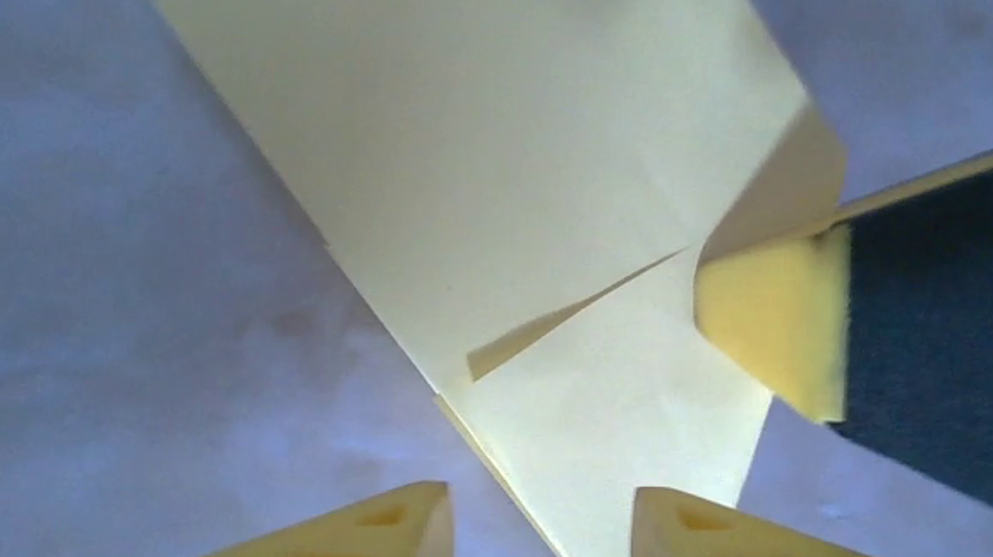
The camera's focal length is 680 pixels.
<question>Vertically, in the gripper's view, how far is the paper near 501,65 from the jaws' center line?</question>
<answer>Moving 50 mm up aligns it.</answer>
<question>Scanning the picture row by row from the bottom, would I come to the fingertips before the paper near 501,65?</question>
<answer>Yes.</answer>
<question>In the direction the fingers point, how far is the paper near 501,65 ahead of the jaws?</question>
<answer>70 mm more.</answer>
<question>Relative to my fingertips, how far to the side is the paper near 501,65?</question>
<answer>Close to 9 mm to the left.</answer>
